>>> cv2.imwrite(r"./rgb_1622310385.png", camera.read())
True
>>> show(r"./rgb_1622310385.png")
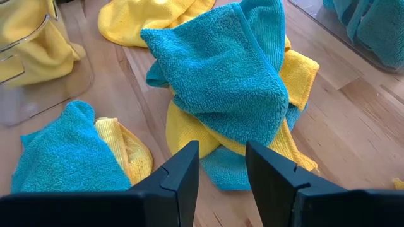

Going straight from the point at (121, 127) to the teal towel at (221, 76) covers 15 centimetres.
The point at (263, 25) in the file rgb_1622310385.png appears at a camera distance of 22 centimetres.
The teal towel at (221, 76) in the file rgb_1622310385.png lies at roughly 19 centimetres from the camera.
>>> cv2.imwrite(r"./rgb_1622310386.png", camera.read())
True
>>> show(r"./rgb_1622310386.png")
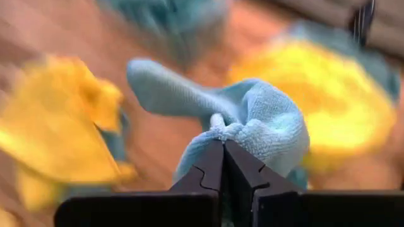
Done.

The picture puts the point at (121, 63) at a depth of 36 centimetres.
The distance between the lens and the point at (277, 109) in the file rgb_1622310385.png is 18 centimetres.
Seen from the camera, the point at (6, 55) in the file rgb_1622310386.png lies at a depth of 37 centimetres.
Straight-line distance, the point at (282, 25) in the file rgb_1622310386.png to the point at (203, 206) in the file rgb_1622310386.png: 43 centimetres.
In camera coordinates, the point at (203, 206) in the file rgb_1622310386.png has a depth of 3 centimetres.
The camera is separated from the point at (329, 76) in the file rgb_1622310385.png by 27 centimetres.
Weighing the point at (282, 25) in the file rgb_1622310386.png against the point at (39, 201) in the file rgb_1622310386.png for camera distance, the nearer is the point at (39, 201) in the file rgb_1622310386.png.
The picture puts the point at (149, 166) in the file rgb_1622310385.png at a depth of 23 centimetres.
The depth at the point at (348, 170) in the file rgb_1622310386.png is 30 centimetres.
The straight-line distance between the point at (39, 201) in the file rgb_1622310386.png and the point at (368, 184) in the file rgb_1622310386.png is 45 centimetres.
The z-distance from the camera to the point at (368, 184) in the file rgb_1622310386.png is 29 centimetres.
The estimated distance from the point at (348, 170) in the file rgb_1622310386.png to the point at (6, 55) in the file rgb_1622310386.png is 60 centimetres.
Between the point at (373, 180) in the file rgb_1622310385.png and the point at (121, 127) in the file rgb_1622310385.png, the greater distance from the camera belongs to the point at (121, 127) in the file rgb_1622310385.png.
